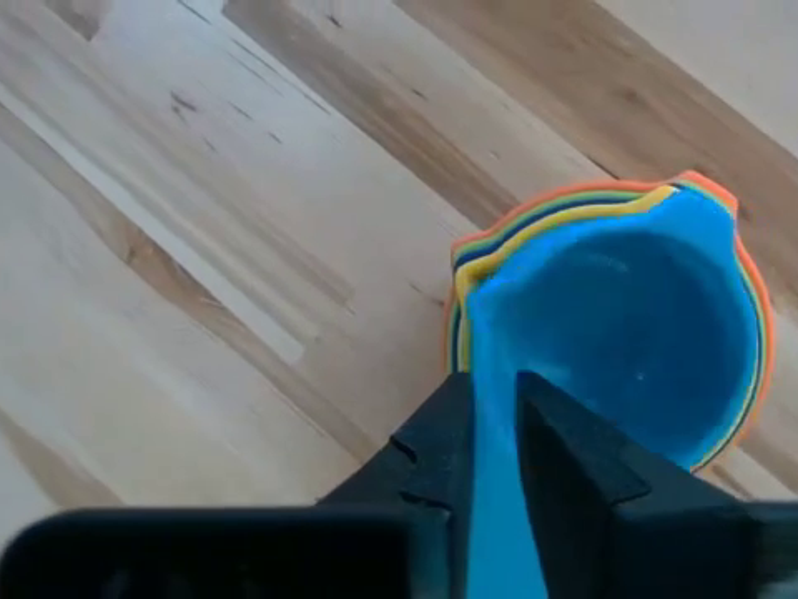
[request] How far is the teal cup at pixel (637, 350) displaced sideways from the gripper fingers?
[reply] right by 40 millimeters
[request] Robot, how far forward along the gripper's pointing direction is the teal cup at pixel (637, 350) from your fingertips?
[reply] 33 millimeters
